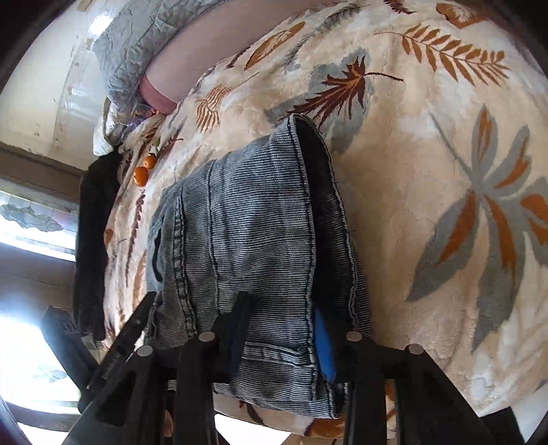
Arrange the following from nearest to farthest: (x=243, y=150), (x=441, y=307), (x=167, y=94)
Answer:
(x=441, y=307), (x=243, y=150), (x=167, y=94)

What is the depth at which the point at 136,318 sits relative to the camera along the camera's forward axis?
156 millimetres

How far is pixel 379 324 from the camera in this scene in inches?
4.28

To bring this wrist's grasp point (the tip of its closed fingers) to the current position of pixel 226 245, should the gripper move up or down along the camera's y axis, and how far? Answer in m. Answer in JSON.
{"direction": "up", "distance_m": 0.033}

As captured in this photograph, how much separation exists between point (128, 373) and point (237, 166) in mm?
124

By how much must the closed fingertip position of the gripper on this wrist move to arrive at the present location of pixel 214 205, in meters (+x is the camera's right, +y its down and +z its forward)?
(-0.043, -0.060, 0.005)

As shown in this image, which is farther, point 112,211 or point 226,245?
point 112,211

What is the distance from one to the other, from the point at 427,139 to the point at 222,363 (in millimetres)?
179

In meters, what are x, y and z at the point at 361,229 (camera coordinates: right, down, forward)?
(0.055, -0.008, 0.129)

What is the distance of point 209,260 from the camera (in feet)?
0.45

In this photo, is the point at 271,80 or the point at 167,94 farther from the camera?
the point at 167,94

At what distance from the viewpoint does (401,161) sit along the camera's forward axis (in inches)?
4.71

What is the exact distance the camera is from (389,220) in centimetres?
11.9

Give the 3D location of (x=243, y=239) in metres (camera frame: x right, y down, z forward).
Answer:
(-0.020, -0.001, 0.123)

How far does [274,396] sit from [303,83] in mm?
298

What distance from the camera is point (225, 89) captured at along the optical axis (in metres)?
0.28

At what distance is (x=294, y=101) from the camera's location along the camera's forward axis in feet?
0.65

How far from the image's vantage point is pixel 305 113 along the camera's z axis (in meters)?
0.18

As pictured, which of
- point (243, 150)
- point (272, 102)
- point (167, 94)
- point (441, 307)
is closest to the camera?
point (441, 307)

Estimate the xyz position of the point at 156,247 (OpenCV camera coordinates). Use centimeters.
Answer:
(-11.9, 0.6, 18.1)

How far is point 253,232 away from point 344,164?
8.8 cm

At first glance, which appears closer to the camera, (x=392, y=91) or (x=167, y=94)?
(x=392, y=91)

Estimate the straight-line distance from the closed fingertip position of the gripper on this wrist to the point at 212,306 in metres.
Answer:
0.05

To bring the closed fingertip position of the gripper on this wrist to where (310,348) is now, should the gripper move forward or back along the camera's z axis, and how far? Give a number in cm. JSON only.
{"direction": "back", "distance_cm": 2.7}

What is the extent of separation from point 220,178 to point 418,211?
130mm

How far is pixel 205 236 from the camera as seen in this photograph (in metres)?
0.14

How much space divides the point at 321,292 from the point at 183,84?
2.206 feet
